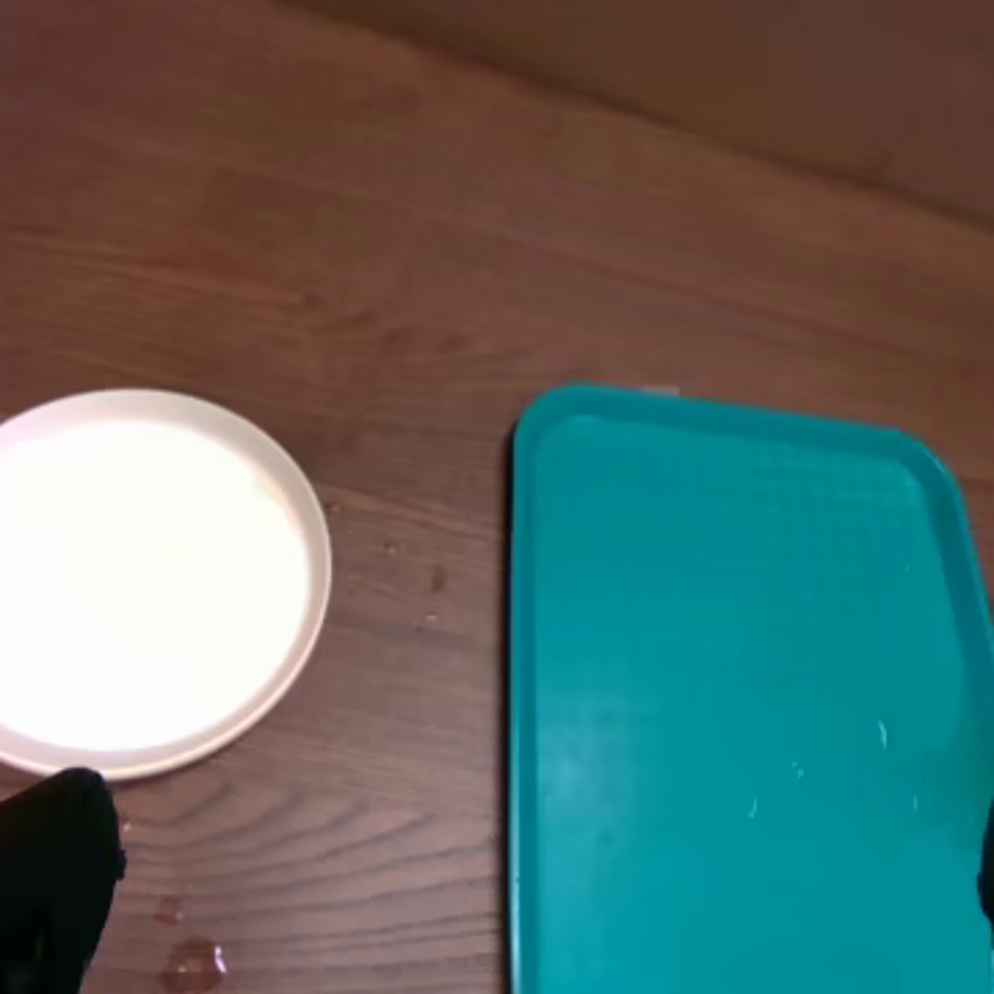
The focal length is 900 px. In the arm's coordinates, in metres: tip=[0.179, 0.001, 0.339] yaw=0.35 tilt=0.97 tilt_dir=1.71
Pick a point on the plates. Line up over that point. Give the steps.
Plates: at (114, 583)
Spot straight below the gripper: (316, 927)
Gap right in the picture ≈ -0.111 m
Gap up in the picture ≈ 0.144 m
Picture right, in the arm's axes = (cos(yaw), sin(yaw)) = (cos(0.35), sin(0.35)) = (0.939, 0.343)
Picture up, in the arm's axes = (-sin(yaw), cos(yaw)) = (-0.343, 0.939)
Move = gap right × picture right + gap up × picture up = -0.111 × (0.939, 0.343) + 0.144 × (-0.343, 0.939) = (-0.154, 0.097) m
New position = tip + move = (0.179, 0.001) + (-0.154, 0.097) = (0.025, 0.098) m
Length of the move = √((-0.154)² + 0.097²) = 0.182 m
Lined up to begin with (within 0.02 m)? 0.182 ≥ 0.02, so no
